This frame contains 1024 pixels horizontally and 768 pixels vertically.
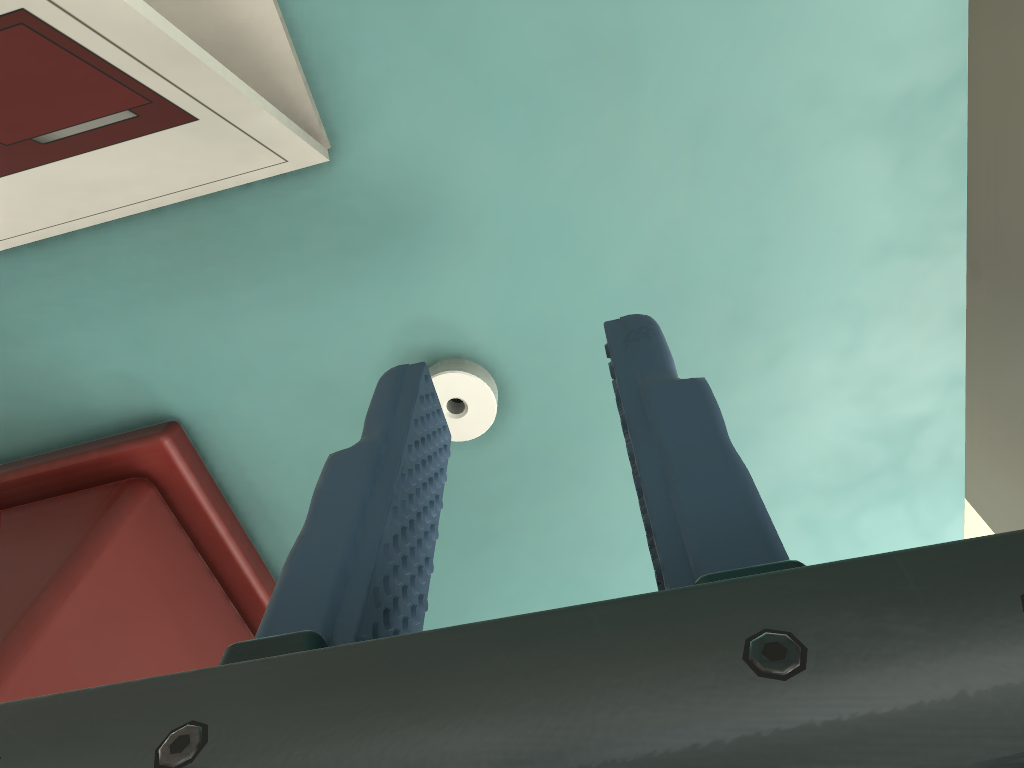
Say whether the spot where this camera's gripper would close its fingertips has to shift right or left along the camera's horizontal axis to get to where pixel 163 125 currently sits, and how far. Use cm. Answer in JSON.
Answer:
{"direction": "left", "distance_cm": 7.8}

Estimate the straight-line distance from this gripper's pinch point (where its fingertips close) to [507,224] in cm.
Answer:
7.2

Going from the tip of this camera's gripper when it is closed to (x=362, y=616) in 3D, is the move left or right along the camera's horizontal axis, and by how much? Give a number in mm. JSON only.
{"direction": "left", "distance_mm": 21}

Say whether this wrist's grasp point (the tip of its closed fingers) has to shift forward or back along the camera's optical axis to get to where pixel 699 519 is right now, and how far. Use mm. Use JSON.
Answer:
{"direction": "back", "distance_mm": 64}

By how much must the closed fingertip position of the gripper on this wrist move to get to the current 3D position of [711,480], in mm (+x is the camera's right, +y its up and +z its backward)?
(23, -13, 58)

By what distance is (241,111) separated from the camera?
0.517 ft

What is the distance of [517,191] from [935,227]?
11.9 centimetres

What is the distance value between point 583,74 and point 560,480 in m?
0.131

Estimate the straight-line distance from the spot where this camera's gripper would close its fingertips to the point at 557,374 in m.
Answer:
0.080

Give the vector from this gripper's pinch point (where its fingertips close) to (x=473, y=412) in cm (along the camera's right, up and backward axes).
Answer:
(-1.5, -1.0, -7.6)

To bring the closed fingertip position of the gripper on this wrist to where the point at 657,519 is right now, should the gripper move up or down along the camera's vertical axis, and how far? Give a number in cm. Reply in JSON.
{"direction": "down", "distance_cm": 1.8}

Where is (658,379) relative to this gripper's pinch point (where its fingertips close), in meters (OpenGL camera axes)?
(0.022, 0.000, 0.033)

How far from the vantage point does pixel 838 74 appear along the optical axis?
18.7 centimetres

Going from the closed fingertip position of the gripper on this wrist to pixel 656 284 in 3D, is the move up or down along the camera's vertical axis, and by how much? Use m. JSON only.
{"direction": "up", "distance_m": 0.029}

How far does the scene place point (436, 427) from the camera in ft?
0.483

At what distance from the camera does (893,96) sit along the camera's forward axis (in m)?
0.189

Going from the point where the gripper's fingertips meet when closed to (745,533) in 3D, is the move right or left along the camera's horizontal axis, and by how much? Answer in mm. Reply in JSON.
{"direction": "right", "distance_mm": 25}

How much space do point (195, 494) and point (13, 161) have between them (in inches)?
4.76

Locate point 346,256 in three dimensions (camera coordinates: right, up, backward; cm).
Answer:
(-4.9, 3.8, -21.4)

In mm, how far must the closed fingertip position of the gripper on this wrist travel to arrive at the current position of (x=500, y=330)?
74
